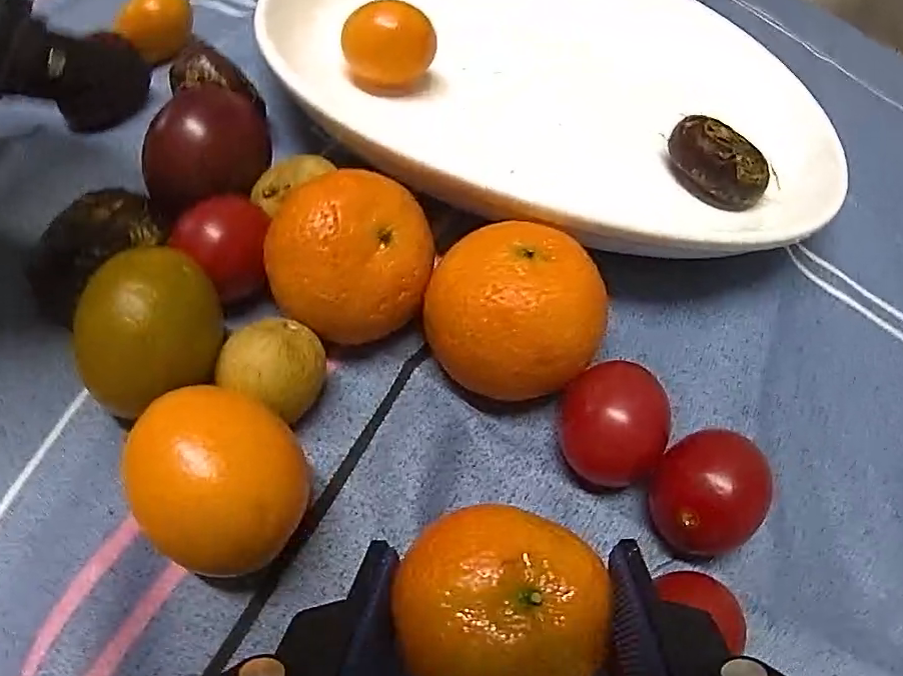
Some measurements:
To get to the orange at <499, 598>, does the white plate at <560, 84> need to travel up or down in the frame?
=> down
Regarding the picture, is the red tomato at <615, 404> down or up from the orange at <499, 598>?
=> up
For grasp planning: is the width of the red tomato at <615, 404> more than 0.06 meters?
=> no
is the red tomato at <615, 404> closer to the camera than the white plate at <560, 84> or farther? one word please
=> closer
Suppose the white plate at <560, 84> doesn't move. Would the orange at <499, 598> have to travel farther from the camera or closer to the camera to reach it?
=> farther
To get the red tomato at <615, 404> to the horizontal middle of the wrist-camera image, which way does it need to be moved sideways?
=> left
